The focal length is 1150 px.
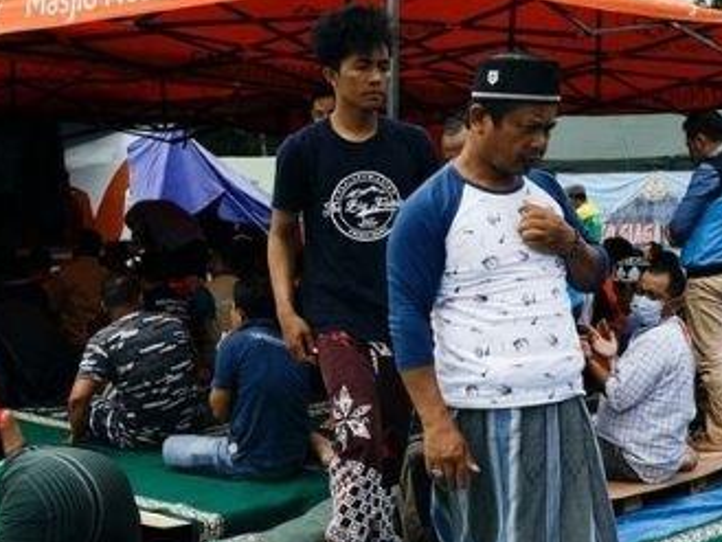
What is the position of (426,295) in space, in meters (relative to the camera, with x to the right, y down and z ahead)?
(0.15, 0.06, 2.62)

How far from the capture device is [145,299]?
241 inches

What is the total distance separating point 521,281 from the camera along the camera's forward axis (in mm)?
2598

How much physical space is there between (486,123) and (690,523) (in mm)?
3020

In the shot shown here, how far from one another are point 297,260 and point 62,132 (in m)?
9.88

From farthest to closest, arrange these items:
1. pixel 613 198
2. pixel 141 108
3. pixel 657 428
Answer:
pixel 613 198 > pixel 141 108 > pixel 657 428

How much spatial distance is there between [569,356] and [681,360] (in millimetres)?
2708

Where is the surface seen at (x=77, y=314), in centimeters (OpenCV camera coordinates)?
(-210, 33, 851)

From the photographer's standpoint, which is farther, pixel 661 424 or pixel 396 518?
pixel 661 424

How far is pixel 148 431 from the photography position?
5.79m

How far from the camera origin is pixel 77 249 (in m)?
8.81

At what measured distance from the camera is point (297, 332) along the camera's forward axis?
3.66 meters

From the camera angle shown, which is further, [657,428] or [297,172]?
[657,428]

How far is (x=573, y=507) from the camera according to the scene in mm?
2538

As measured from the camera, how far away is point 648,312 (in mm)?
6227

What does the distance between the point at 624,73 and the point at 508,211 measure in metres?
8.10

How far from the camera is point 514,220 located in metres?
2.61

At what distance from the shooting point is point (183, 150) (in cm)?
1436

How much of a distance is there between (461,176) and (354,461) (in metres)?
1.36

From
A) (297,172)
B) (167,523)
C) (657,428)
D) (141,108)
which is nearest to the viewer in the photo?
(297,172)

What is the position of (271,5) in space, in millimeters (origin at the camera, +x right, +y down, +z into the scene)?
(-581, -1703, 7502)

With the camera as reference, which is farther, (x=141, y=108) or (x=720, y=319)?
(x=141, y=108)

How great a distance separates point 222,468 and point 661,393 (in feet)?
6.63
